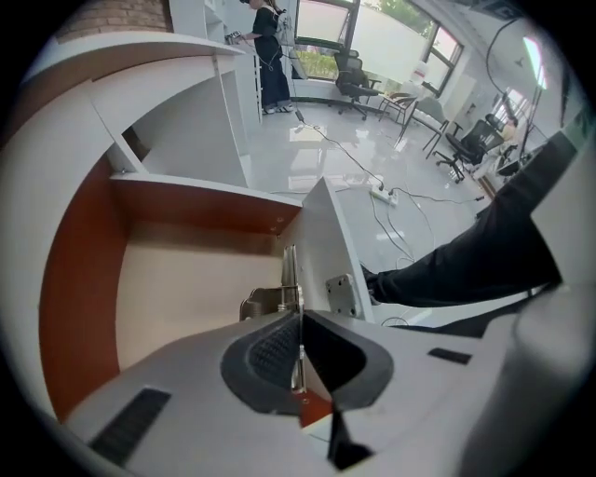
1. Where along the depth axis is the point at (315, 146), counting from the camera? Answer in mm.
1057 millimeters
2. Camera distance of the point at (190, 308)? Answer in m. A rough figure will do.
0.16 meters
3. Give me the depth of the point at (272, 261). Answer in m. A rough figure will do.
0.24 meters
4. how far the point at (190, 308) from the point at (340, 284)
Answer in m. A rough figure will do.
0.20 meters
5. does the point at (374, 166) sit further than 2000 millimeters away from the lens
No
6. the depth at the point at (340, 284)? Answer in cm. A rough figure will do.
13 centimeters
